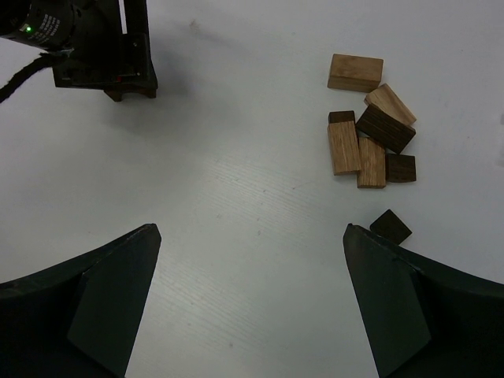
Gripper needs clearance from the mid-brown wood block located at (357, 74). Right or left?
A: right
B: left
B

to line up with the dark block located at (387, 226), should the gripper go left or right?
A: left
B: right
B

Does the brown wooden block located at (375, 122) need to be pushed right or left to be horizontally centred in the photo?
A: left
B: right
A

